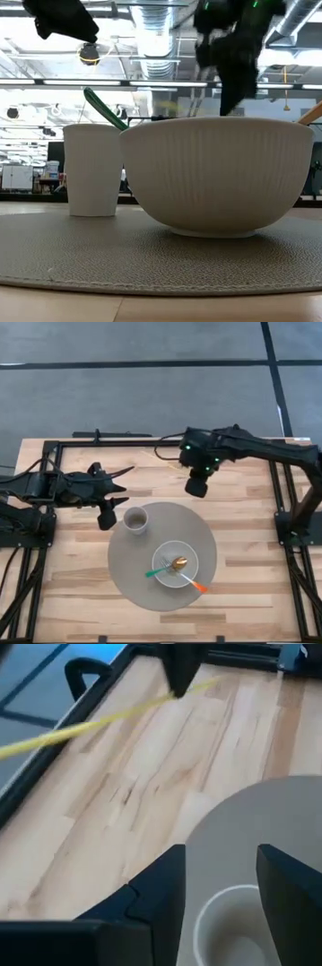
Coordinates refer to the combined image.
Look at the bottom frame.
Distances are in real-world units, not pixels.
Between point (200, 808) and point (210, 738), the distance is 5 inches.
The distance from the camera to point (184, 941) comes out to 13 inches.
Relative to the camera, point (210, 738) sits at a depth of 20 inches.
